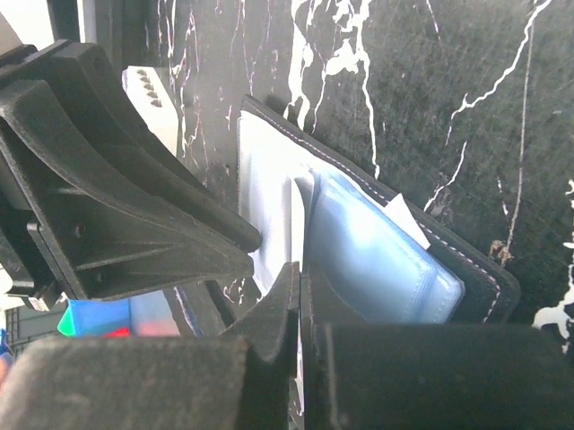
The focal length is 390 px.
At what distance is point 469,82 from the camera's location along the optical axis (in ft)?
0.322

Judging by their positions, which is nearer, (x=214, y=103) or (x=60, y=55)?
(x=60, y=55)

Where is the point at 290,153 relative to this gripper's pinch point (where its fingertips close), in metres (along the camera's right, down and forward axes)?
(-0.005, -0.047, 0.017)

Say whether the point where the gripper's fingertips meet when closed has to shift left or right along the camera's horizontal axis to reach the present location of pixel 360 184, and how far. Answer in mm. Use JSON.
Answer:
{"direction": "right", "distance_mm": 20}

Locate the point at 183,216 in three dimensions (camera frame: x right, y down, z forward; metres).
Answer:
(-0.046, 0.001, 0.176)

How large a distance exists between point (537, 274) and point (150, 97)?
1.108ft

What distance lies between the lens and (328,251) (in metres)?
0.151

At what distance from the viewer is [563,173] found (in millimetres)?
81

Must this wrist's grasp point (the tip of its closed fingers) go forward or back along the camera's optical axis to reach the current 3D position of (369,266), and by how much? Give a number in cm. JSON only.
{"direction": "back", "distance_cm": 1.8}

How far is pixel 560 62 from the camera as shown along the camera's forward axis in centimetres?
7.9

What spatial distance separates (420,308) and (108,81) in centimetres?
16.0

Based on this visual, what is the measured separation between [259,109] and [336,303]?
0.389 feet

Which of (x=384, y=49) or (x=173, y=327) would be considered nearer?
(x=384, y=49)

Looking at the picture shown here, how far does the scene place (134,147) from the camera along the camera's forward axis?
181 mm

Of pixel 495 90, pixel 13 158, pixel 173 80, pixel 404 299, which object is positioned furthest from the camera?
pixel 173 80

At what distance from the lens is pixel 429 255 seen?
0.361 feet

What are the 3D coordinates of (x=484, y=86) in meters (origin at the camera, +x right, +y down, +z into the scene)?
(0.050, -0.032, 0.095)

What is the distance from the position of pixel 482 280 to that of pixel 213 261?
4.95 inches

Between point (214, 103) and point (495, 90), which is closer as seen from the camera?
point (495, 90)

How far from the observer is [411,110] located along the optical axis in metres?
0.116

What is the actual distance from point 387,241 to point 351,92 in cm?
5.6

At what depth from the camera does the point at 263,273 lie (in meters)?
0.209

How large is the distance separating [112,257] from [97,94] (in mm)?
71

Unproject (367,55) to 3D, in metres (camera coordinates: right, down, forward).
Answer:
(0.027, -0.053, 0.130)

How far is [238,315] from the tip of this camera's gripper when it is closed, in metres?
0.143

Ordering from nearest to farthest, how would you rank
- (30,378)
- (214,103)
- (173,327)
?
(30,378)
(214,103)
(173,327)

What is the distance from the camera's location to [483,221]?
10.0cm
